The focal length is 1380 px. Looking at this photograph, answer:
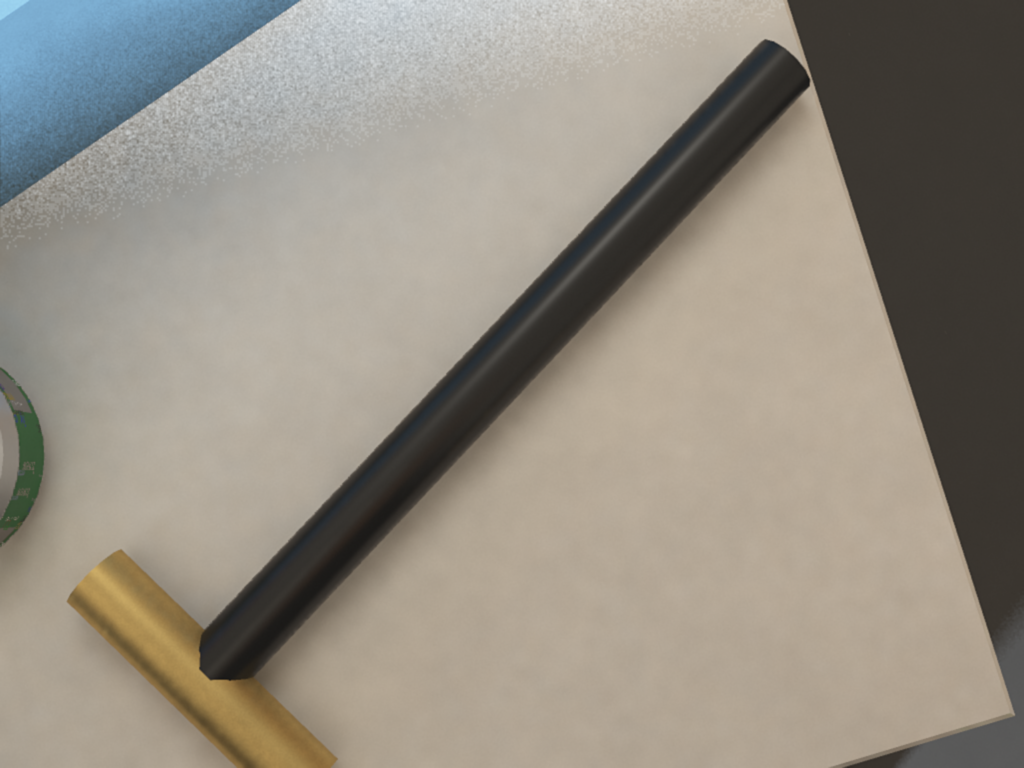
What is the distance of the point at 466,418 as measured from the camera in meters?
0.496

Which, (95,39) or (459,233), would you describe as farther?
(459,233)

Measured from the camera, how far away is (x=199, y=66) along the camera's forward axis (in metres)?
0.528

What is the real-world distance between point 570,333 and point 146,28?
18.2 cm

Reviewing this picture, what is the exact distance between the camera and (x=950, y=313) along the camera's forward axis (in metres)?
1.147

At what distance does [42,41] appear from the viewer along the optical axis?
0.437 m

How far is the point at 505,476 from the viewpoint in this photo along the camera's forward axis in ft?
1.700

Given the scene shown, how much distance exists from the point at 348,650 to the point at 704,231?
0.207 m

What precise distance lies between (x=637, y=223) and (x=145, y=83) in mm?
189

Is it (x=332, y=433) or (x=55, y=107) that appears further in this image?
(x=332, y=433)

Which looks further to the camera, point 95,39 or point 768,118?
point 768,118

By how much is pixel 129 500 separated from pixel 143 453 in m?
0.018

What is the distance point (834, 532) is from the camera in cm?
51.6

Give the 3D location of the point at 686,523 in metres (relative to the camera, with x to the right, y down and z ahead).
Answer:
(0.065, 0.052, 0.516)

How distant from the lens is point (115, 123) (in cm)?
52.6

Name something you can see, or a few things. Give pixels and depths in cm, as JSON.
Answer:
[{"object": "hammer", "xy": [421, 443], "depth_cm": 49.4}]

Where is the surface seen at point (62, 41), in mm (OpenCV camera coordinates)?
(-145, -110, 445)

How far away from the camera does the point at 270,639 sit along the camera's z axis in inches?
19.37
